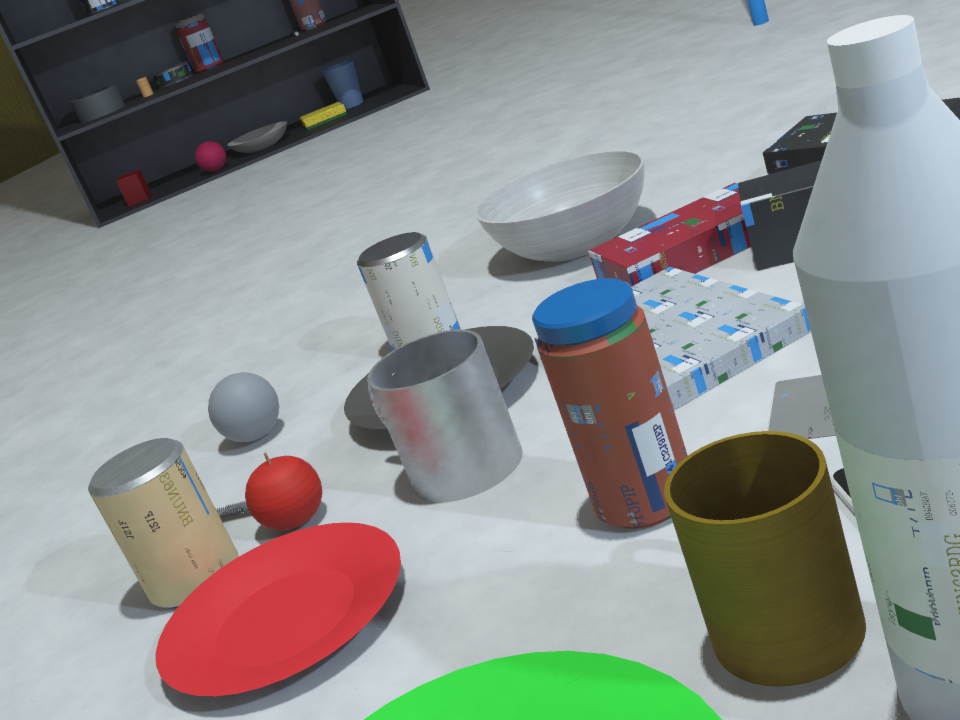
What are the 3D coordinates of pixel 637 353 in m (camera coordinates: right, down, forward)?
(0.096, -0.004, 0.679)

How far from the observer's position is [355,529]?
0.820m

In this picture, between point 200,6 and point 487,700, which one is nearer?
point 487,700

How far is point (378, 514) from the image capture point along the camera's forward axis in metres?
0.860

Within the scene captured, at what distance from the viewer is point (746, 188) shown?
1.038 meters

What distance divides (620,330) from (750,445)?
4.70 inches

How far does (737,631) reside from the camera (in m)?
0.557

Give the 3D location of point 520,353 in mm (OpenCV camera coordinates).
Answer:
(36, -6, 1003)

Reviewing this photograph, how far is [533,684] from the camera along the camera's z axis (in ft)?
1.984

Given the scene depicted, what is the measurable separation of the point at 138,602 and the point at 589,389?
415mm

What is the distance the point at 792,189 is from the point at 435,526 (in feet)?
1.482

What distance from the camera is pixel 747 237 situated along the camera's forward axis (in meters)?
1.081

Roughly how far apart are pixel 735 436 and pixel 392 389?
0.295 m

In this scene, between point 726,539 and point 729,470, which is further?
point 729,470

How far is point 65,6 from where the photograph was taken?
98.57 inches

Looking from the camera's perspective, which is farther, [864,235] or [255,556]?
[255,556]

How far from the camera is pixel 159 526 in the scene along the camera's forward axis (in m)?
0.804
